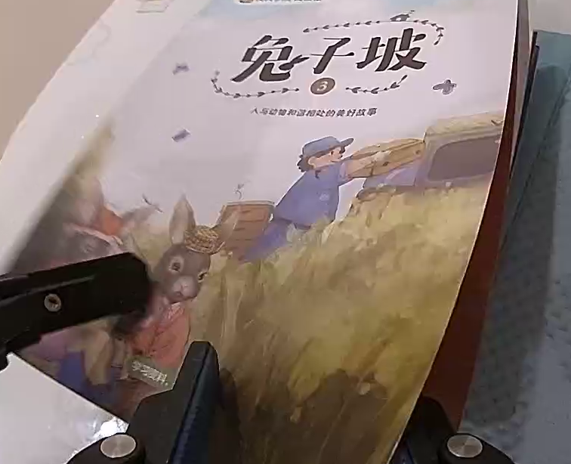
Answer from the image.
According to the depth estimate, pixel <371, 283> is 12 cm from the camera.
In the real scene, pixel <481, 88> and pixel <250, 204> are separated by 9 cm, point to point.
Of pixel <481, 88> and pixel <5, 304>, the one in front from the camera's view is pixel <5, 304>.
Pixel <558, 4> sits 23 cm from the camera.
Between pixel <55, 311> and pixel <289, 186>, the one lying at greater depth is pixel <289, 186>.
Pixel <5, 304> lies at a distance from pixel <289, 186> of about 10 cm.
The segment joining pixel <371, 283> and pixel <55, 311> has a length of 9 cm.
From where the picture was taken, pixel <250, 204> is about 15 cm away.
